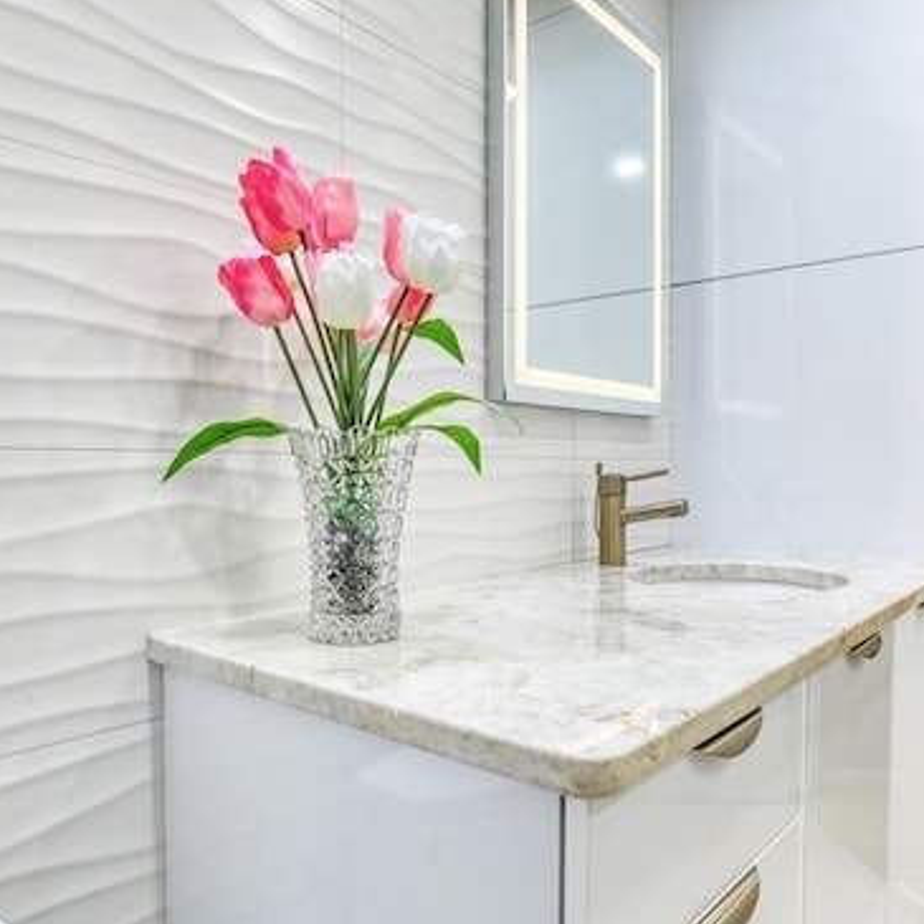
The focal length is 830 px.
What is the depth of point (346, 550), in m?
0.841
